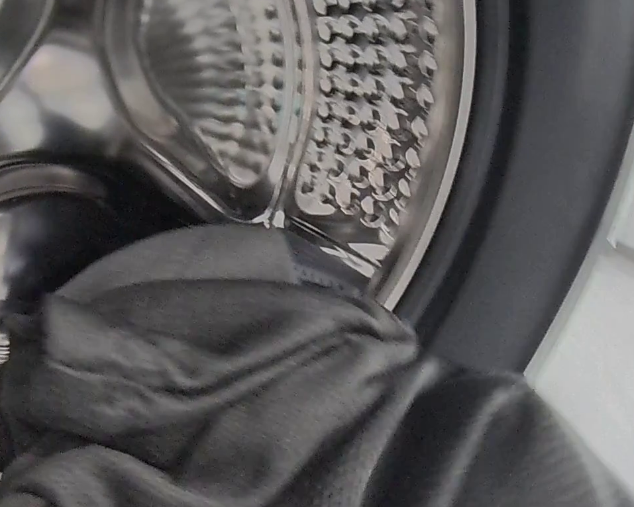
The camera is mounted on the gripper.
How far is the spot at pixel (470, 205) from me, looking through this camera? Looks like 15.6 cm.
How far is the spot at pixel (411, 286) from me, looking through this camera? Looks like 17.8 cm.
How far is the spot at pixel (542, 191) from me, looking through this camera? Looks like 12.8 cm.
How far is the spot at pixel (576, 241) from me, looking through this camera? Looks like 12.2 cm.
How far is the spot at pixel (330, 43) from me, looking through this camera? Looks like 30.5 cm.
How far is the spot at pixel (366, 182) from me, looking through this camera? Looks like 33.1 cm.
